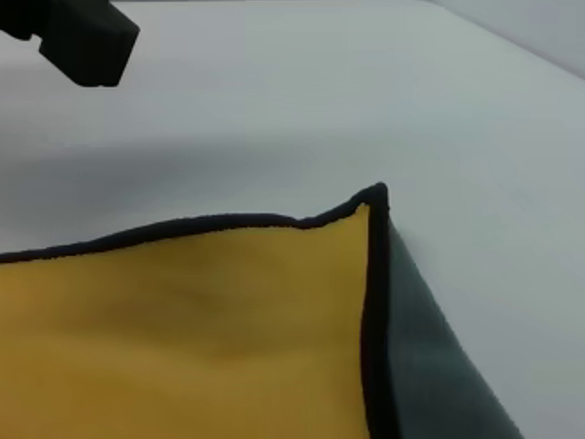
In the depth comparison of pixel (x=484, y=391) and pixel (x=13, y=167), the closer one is pixel (x=484, y=391).
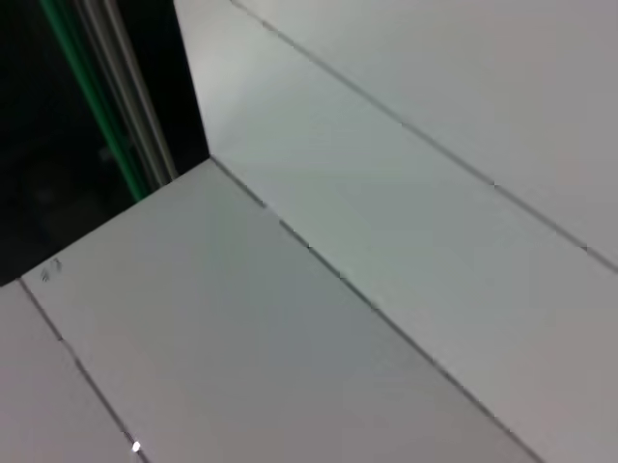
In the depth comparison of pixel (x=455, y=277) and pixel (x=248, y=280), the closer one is pixel (x=455, y=277).
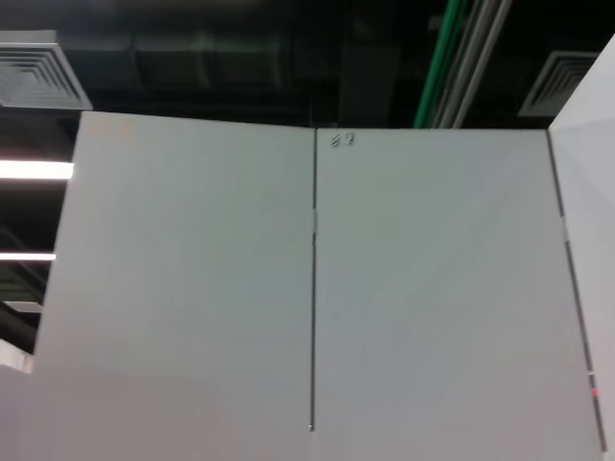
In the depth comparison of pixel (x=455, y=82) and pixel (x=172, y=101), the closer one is pixel (x=455, y=82).
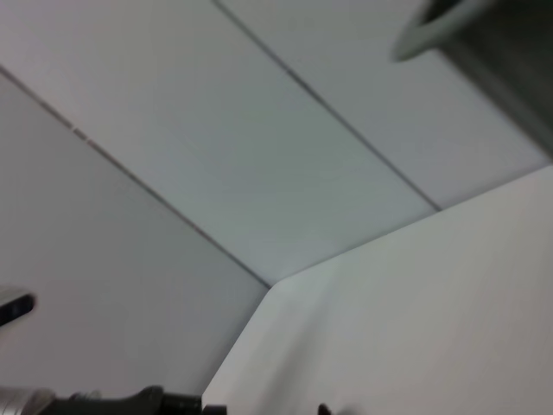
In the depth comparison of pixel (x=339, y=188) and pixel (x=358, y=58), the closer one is pixel (x=358, y=58).
